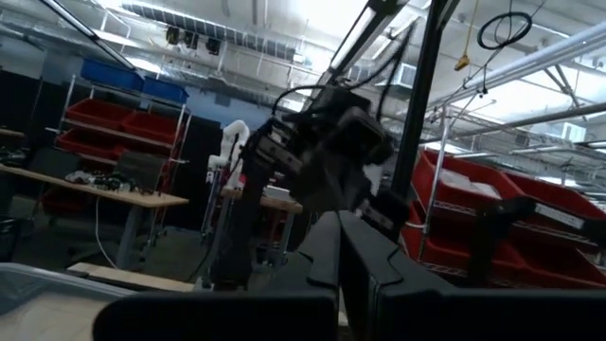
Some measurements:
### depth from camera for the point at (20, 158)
2.442 meters.

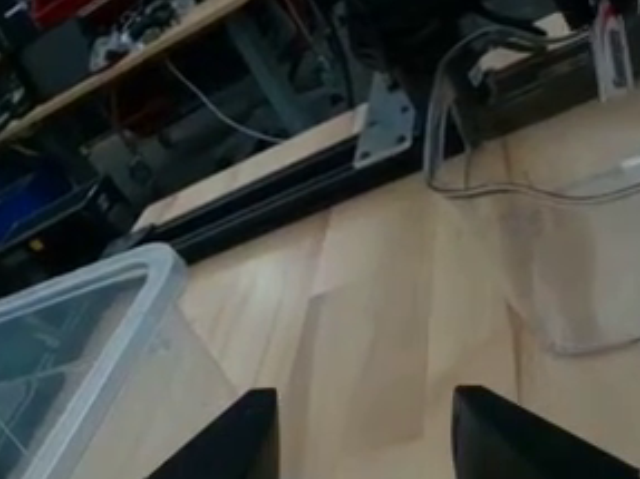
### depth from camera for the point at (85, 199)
2.352 meters.

